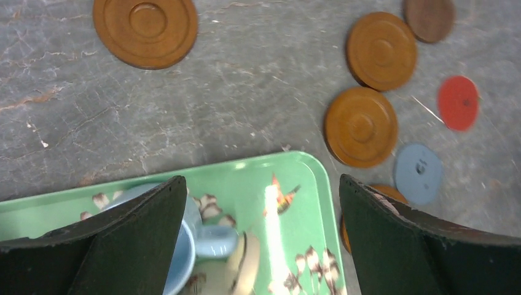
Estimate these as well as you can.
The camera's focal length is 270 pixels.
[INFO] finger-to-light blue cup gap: 12 cm
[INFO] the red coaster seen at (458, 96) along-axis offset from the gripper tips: 24 cm
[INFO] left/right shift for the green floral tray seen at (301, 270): 5 cm right
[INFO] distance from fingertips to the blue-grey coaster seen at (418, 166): 33 cm
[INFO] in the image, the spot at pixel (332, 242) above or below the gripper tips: below
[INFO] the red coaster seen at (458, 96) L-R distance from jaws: 30 cm right
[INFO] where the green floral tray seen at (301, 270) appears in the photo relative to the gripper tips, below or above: below
